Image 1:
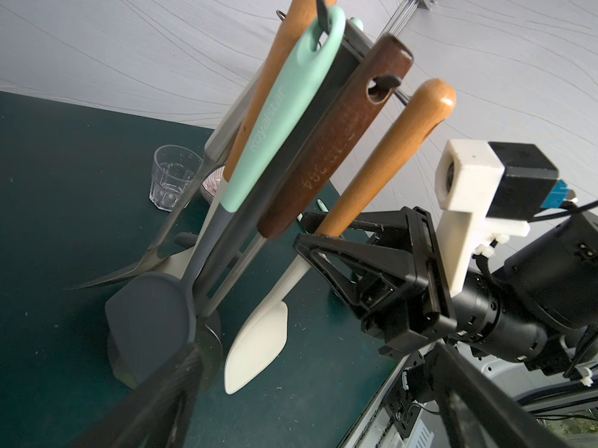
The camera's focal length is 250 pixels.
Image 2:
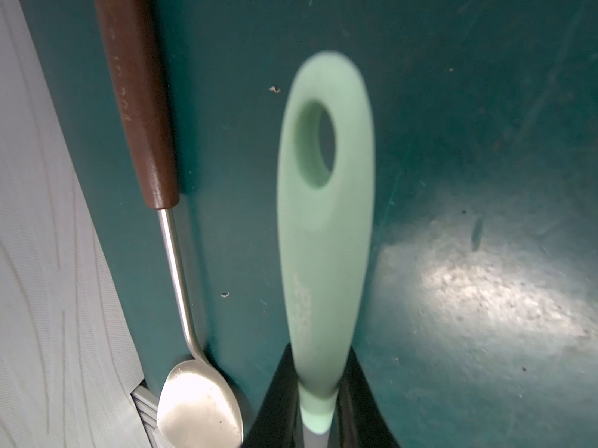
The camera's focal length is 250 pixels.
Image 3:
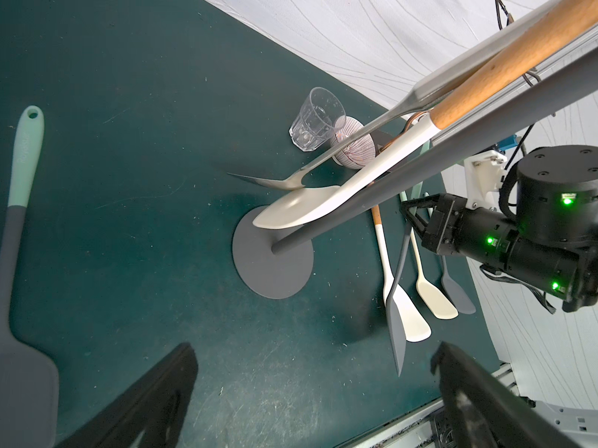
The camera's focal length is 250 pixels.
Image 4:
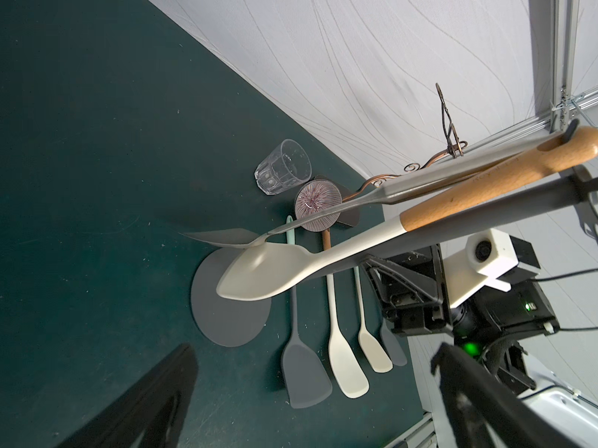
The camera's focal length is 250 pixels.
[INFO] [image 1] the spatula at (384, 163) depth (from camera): 13.3 cm
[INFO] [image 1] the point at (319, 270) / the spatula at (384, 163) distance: 8.1 cm
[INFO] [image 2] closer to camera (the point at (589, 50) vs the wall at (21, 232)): The point at (589, 50)
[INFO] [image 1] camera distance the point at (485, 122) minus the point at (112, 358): 30.4 cm
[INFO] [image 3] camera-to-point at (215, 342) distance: 31.8 cm
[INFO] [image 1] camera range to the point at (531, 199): 11.1 cm
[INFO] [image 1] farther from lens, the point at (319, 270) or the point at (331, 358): The point at (331, 358)
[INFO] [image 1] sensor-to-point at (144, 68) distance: 53.3 cm
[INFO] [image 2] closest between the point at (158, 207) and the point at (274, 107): The point at (274, 107)
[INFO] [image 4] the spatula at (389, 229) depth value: 20.2 cm
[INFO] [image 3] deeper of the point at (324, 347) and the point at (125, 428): The point at (324, 347)
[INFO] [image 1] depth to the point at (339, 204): 15.8 cm
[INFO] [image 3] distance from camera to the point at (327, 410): 36.4 cm
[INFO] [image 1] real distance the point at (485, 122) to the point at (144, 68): 81.8 cm
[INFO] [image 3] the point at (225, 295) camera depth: 34.0 cm
